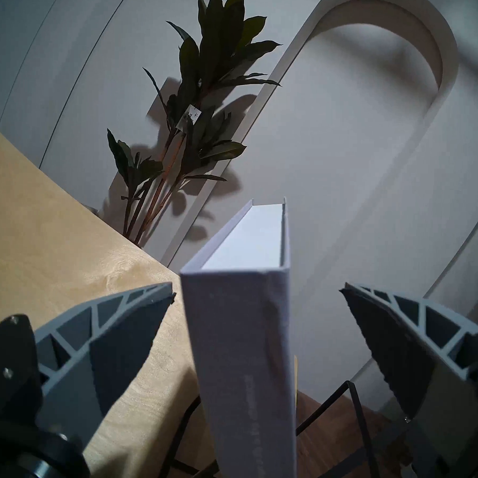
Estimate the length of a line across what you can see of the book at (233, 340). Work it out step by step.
Actual size ≈ 2.9 cm
Opposite edges: (191, 342), (288, 338)
Size in the image = √((288 - 191)² + (342 - 338)²) = 97 px
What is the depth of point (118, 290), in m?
0.350
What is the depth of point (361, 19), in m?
1.324
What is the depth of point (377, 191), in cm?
136.5
